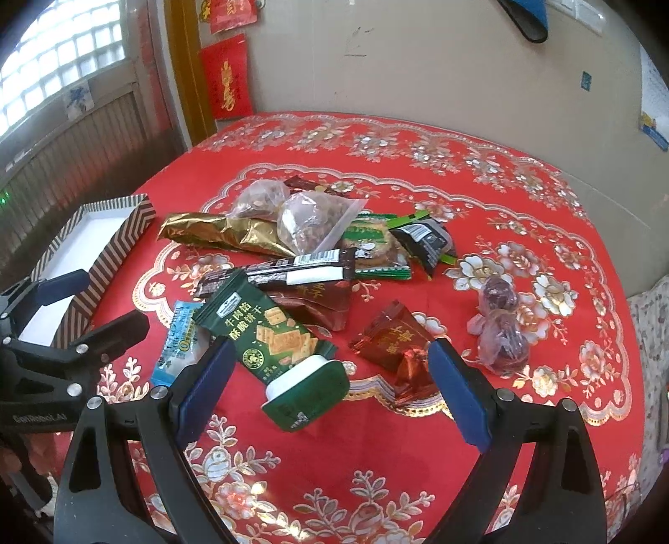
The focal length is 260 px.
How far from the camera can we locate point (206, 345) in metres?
0.170

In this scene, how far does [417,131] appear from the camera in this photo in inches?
18.17

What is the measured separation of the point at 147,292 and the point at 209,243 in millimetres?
86

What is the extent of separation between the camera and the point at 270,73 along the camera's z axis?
50.7 cm

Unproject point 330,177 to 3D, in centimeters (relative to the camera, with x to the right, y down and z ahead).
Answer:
(-0.2, -12.9, 33.0)

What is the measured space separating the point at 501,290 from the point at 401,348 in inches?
3.45

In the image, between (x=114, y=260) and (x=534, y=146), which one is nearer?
(x=114, y=260)

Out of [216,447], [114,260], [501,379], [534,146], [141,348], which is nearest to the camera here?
[216,447]

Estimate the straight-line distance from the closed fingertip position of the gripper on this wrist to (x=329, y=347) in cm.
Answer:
4.4

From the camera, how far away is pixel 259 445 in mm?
136

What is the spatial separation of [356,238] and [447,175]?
8.83 inches

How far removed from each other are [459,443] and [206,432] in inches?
6.79

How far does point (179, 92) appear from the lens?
50.4 centimetres

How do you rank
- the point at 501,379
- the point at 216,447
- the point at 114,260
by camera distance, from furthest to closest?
the point at 114,260 → the point at 501,379 → the point at 216,447

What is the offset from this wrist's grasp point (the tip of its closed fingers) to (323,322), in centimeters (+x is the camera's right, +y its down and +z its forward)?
(-0.7, -0.2, 5.3)

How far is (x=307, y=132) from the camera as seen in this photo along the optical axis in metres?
0.455

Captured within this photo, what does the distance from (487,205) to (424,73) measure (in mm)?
367

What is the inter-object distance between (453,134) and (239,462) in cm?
63.6

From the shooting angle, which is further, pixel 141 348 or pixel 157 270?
pixel 157 270

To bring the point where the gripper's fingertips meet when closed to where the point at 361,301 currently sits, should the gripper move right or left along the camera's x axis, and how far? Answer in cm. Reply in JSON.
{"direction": "right", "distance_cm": 2.3}

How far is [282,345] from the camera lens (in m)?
0.166

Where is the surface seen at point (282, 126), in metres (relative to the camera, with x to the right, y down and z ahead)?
(-0.106, -0.321, 0.491)

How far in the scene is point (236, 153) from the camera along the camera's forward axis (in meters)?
0.407

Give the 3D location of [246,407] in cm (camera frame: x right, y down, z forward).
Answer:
(-5.8, 9.1, 15.3)

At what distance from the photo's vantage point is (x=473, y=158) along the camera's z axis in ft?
1.269

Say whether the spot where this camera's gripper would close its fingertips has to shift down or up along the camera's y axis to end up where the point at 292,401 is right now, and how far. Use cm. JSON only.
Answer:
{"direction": "down", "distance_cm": 3.2}
